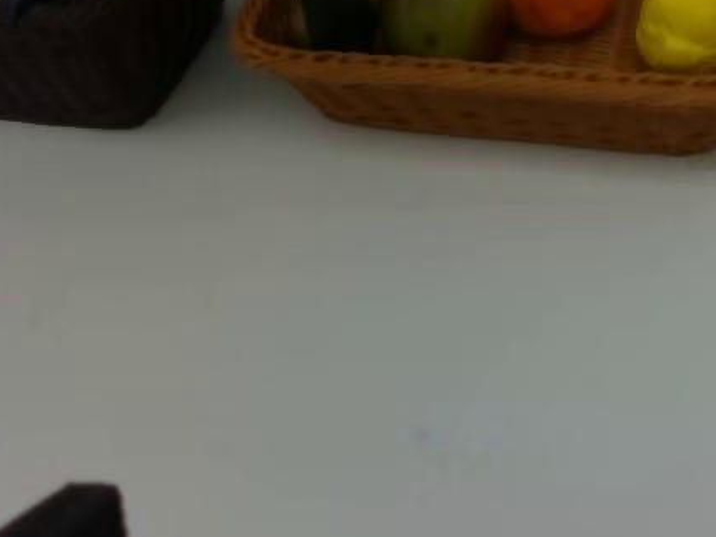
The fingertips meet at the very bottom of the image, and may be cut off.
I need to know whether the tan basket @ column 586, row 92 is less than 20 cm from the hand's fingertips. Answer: no
